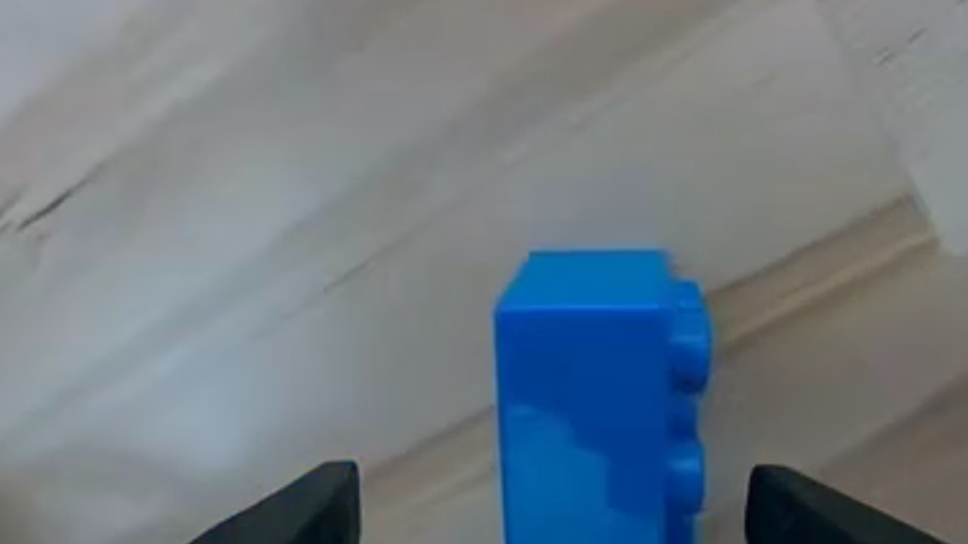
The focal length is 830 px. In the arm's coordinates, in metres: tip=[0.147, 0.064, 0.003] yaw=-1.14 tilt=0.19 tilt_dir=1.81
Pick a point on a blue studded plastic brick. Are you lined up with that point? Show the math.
Blue studded plastic brick: pixel (599, 316)
Spot straight below the gripper: (570, 507)
Offset right in the picture: about 0.003 m
Offset up in the picture: about 0.027 m
Picture right, in the arm's axes = (cos(yaw), sin(yaw)) = (cos(-1.14), sin(-1.14)) = (0.418, -0.909)
Picture up, in the arm's axes = (-sin(yaw), cos(yaw)) = (0.909, 0.418)
Move = offset right * picture right + offset up * picture up = 0.003 * (0.418, -0.909) + 0.027 * (0.909, 0.418) = (0.026, 0.009) m
New position = tip + move = (0.147, 0.064) + (0.026, 0.009) = (0.173, 0.073) m
Length of the move = sqrt(0.026^2 + 0.009^2) = 0.028 m
Lined up (within 0.02 m)? 0.028 >= 0.02, so no
